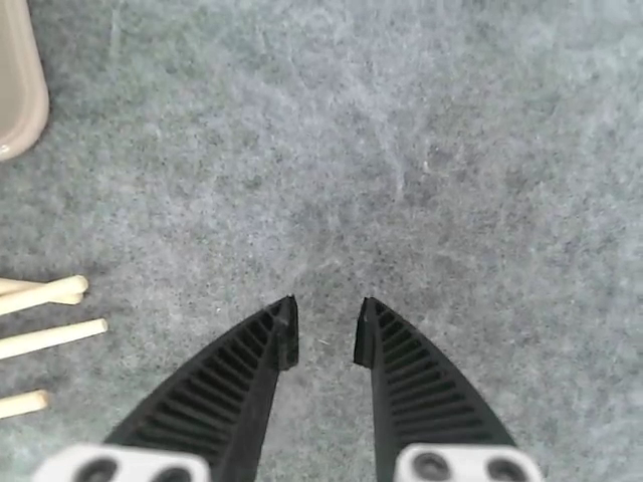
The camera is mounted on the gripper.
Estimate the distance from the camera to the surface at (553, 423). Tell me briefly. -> 6.1 inches.
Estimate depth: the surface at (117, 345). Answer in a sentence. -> That's 5.8 inches.
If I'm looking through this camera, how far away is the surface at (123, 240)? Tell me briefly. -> Close to 5.8 inches.
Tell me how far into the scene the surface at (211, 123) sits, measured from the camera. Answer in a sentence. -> It's about 5.8 inches away.
